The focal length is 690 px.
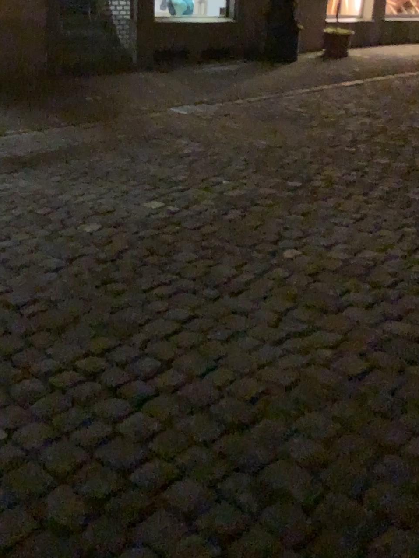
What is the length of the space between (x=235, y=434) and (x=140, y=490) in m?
0.37

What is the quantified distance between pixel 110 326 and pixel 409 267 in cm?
149

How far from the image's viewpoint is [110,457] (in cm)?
211

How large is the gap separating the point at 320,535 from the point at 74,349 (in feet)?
4.22

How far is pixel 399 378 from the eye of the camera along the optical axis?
8.09 feet

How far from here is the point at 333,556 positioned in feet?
5.67

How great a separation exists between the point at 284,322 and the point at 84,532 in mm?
1309

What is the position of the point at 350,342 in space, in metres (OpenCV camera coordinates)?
(0.55, 0.25, 2.71)

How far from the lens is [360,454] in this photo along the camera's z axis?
2088 millimetres

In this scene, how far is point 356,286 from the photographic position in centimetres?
318

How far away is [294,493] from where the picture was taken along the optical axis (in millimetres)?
1937

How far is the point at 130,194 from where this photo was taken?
4681 mm

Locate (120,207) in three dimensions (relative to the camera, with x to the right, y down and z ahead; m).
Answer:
(-0.57, -0.46, 4.42)

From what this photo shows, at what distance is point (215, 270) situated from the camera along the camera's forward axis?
3.42 meters

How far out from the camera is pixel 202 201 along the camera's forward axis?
177 inches

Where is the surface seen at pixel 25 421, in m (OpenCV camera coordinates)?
(-0.60, 0.47, 2.29)

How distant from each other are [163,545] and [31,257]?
222 cm
